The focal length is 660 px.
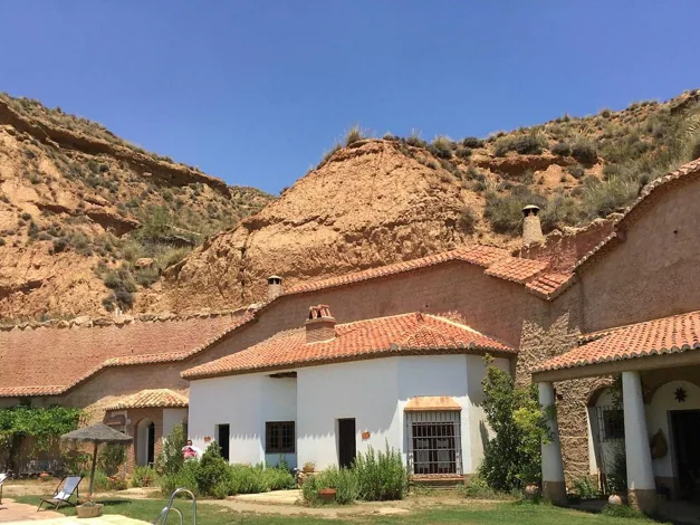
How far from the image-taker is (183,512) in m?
14.7

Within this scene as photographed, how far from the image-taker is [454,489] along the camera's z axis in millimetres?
16943

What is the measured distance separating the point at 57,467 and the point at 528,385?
19.6 metres

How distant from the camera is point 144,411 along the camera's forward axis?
2571 cm

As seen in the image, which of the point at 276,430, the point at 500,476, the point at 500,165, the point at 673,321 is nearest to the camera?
the point at 673,321

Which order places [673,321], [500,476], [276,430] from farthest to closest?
[276,430] > [500,476] > [673,321]

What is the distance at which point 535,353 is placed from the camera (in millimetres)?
18014

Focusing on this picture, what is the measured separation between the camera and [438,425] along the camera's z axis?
1756 cm

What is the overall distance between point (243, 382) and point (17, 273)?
2316 cm

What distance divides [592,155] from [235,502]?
26951mm

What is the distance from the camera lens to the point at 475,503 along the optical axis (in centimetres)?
1507

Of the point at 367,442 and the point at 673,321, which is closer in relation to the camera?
the point at 673,321

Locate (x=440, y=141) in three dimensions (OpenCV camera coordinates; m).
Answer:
(4.89, -6.55, 35.68)

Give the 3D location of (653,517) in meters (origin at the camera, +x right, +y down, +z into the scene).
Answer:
(5.66, 4.75, 12.23)

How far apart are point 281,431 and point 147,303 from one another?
58.6 feet

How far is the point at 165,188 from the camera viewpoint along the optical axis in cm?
5839

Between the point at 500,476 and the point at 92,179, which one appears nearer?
the point at 500,476

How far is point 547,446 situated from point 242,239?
21450 millimetres

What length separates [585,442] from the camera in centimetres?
1614

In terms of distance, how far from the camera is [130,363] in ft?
91.5

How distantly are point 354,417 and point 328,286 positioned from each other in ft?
23.7

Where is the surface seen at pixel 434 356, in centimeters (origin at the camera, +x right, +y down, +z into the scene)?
(230, 256, 1792)

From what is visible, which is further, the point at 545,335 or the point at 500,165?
the point at 500,165
